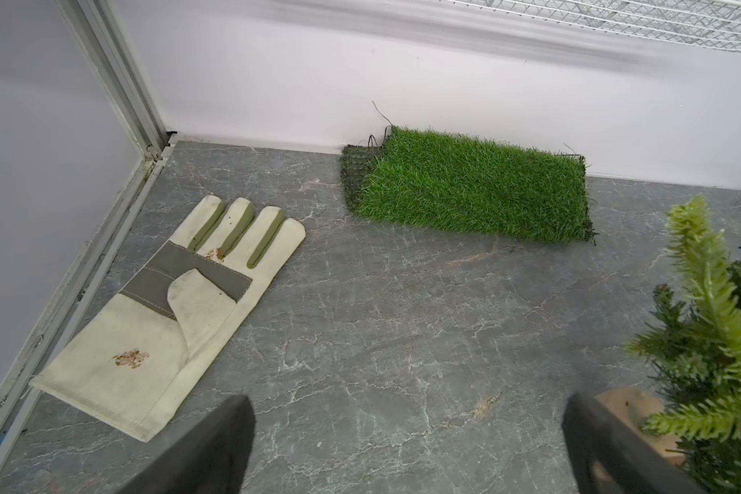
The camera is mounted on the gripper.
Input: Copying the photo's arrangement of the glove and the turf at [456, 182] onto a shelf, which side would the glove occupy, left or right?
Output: Left
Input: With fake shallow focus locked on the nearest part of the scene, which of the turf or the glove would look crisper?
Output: The glove
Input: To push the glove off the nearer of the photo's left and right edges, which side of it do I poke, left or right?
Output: Right
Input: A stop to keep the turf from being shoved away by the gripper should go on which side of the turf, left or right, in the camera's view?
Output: Right
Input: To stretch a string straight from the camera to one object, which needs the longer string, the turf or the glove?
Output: The turf
